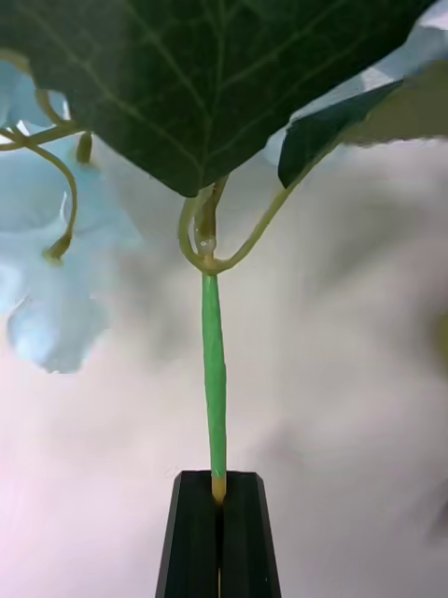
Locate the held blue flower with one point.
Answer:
(46, 280)

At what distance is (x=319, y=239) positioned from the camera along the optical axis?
221 mm

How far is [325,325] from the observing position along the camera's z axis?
218 mm

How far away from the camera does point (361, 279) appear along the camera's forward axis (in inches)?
8.62

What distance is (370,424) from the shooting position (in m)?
0.213

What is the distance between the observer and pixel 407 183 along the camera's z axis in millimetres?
220

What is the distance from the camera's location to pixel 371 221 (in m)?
0.220

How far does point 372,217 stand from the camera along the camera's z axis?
0.220 meters

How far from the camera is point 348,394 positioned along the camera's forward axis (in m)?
0.216
